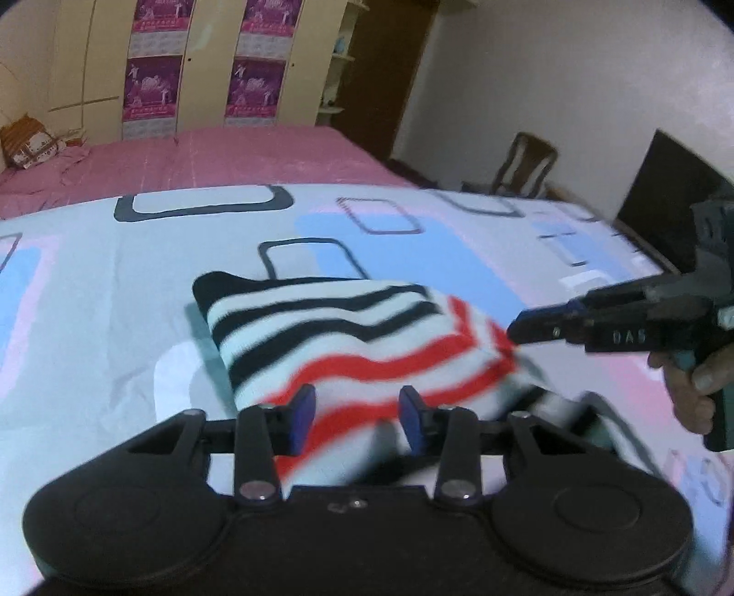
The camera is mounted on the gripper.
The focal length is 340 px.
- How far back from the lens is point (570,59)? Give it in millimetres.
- Roughly 1554 millimetres.
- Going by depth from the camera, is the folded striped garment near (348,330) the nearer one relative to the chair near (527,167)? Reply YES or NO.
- YES.
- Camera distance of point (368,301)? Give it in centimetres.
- Roughly 28.7 centimetres.
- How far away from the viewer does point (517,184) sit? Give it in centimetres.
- Roughly 226.0 centimetres.
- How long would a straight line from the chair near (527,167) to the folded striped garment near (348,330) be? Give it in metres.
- Roughly 2.526 metres.
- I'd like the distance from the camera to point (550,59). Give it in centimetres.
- Roughly 168.3 centimetres.
